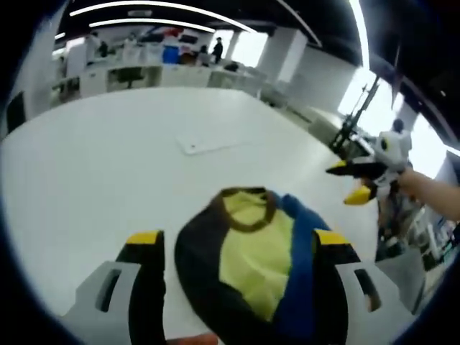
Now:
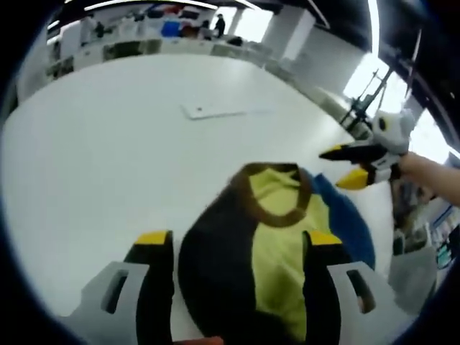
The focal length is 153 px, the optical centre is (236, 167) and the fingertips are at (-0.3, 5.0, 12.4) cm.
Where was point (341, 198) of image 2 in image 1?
[306, 212]
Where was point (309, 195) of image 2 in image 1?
[274, 210]
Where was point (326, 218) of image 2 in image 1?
[290, 227]
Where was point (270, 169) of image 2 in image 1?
[242, 192]
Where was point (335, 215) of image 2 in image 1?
[298, 225]
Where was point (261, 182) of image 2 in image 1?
[234, 201]
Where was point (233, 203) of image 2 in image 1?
[209, 216]
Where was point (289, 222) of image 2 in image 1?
[256, 230]
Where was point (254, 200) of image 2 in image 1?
[228, 214]
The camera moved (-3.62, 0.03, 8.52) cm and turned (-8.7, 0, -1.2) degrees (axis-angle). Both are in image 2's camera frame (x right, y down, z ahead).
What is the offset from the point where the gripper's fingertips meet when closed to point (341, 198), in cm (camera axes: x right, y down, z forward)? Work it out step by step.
Match in image 1: (306, 212)
Lens distortion: too large to triangulate
Depth by eye ≈ 23.0 cm
Right of the camera ≈ 19.5 cm
Down from the camera ≈ 5.7 cm
From the fingertips = (right, down, depth) - fingertips = (19.5, 5.7, 23.0) - (-0.3, 5.0, 12.4) = (19.8, 0.7, 10.6) cm
Between the fingers? no
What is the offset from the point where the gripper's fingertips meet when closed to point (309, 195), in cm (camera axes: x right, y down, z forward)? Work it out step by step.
Match in image 1: (274, 210)
Lens distortion: too large to triangulate
Depth by eye ≈ 21.0 cm
Right of the camera ≈ 11.0 cm
Down from the camera ≈ 4.1 cm
From the fingertips = (right, down, depth) - fingertips = (11.0, 4.1, 21.0) - (-0.3, 5.0, 12.4) = (11.3, -0.9, 8.6) cm
Between the fingers? no
